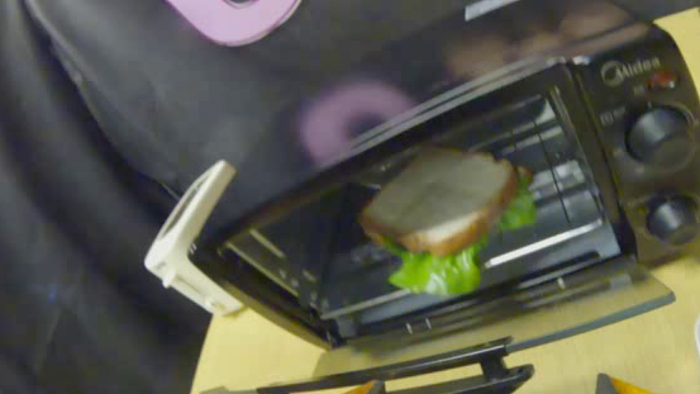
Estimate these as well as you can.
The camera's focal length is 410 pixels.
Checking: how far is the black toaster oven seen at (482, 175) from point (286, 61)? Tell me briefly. I'd say 23.1in.
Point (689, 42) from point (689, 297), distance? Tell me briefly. Around 18.7in, point to point.
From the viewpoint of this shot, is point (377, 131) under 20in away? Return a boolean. true
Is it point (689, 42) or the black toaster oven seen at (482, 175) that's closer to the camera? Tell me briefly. It looks like the black toaster oven seen at (482, 175) is nearer.
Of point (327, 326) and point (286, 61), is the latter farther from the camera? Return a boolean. true
